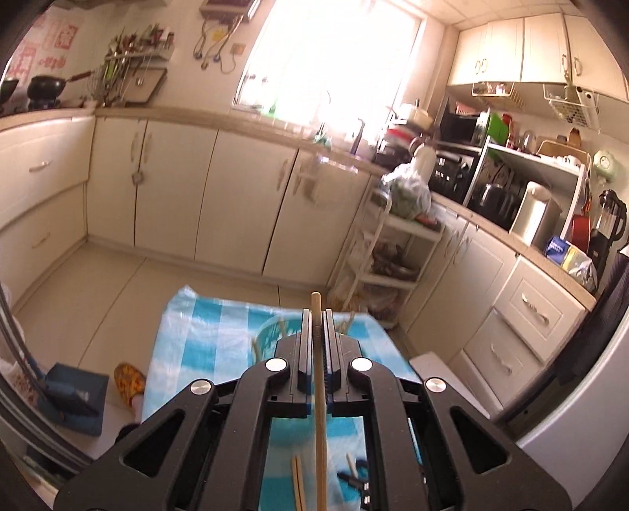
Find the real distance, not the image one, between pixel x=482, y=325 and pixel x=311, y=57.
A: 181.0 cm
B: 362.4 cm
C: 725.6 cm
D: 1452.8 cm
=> A
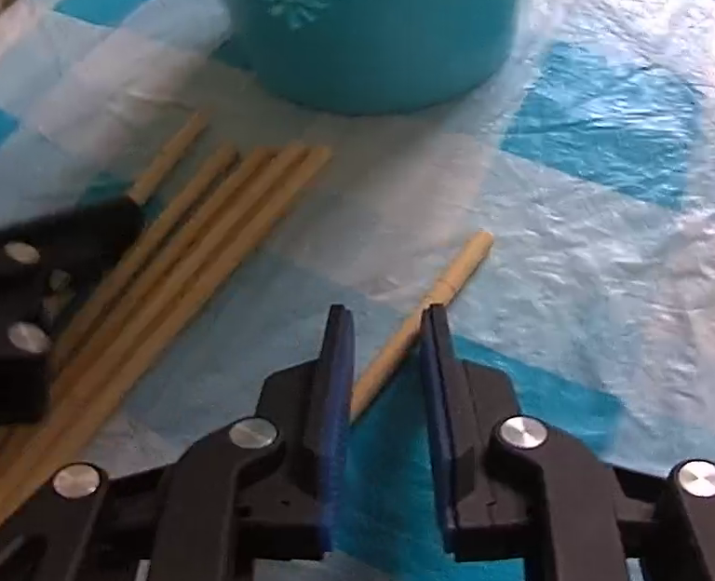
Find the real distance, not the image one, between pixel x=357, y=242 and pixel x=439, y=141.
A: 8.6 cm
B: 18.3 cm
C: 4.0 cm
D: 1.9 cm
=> C
